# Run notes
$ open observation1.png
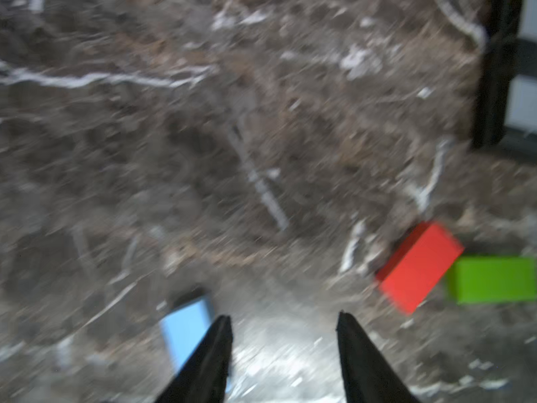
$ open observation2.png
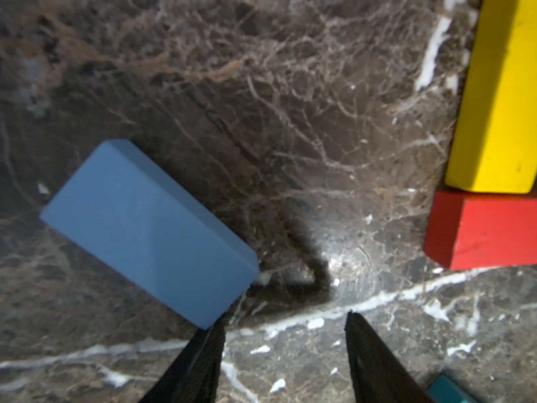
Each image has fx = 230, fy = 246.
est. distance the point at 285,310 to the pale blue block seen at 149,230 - 7 centimeters.
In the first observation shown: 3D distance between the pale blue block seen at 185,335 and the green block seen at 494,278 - 22 centimeters.
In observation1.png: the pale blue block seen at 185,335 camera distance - 16 centimeters.
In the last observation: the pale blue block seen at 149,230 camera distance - 7 centimeters.
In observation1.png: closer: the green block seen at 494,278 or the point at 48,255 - The green block seen at 494,278.
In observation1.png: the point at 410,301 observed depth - 15 centimeters.
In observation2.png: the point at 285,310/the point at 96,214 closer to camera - The point at 96,214.
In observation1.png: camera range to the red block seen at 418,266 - 15 centimeters.
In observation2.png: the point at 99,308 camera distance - 9 centimeters.
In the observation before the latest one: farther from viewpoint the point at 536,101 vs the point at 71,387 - The point at 71,387.
